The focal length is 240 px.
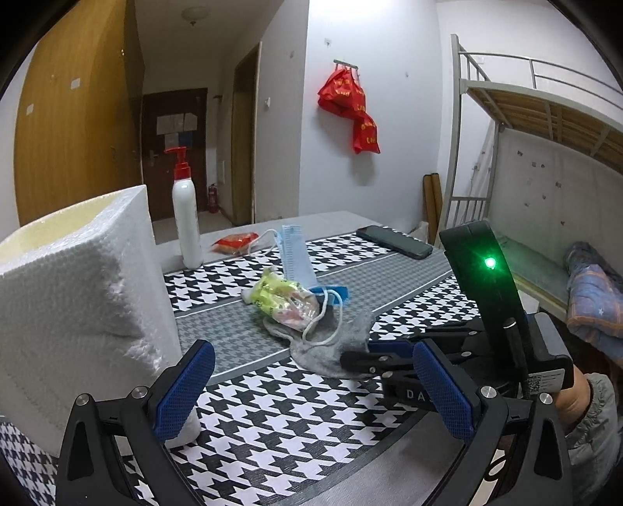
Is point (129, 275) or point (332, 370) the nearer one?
point (129, 275)

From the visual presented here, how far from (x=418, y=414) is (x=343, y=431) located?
0.215 feet

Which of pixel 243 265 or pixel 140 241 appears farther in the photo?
pixel 243 265

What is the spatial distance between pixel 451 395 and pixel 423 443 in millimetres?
119

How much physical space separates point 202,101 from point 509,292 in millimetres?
4053

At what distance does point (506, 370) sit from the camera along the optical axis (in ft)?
0.28

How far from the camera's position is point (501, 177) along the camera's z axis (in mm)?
1516

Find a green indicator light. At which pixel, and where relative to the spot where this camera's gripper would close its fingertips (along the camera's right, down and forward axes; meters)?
(489, 262), offset (0.087, -0.039, -0.036)

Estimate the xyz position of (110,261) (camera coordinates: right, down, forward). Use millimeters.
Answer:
(-76, -3, 66)

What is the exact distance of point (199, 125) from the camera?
9.347ft

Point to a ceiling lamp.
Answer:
(193, 13)

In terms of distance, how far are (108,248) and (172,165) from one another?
3848mm

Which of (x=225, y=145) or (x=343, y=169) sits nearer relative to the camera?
(x=343, y=169)

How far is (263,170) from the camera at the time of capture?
1.79 m

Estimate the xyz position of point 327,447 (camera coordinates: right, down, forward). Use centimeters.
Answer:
(1.0, 12.8, 14.0)

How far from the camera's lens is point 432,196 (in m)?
2.07

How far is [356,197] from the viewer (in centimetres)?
166.7

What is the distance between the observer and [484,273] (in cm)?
9.7

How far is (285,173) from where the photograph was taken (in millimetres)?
1499
